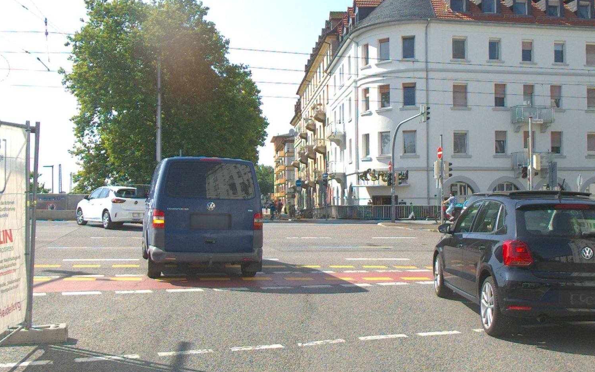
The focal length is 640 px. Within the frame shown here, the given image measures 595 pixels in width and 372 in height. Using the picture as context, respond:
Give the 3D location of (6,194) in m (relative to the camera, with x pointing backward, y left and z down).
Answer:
(-5.58, 2.54, 0.07)

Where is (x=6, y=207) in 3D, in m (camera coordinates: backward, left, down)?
(-5.57, 2.53, 0.18)

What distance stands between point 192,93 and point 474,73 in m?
21.2

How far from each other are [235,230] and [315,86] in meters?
70.2

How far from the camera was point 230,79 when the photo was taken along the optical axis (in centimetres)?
4642

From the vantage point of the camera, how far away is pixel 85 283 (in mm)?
9781

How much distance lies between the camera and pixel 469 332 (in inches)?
268

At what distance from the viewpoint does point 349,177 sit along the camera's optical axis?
54.9m

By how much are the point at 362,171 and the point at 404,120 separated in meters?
5.28

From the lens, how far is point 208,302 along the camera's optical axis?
8381 millimetres

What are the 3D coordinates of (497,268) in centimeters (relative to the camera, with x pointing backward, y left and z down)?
(-659, -206, 81)

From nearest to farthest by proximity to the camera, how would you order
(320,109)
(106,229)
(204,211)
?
(204,211) < (106,229) < (320,109)

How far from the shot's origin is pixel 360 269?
12.3 m

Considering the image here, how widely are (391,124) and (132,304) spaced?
4188 cm

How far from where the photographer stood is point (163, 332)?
6619 mm

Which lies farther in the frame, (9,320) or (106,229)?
(106,229)

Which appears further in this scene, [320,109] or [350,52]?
[320,109]

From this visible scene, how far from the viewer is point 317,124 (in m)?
77.7

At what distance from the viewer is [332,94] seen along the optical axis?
2558 inches

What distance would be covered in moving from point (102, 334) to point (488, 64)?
153 ft

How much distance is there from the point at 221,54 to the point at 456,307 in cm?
4598

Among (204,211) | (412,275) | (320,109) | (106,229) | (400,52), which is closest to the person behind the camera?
(204,211)
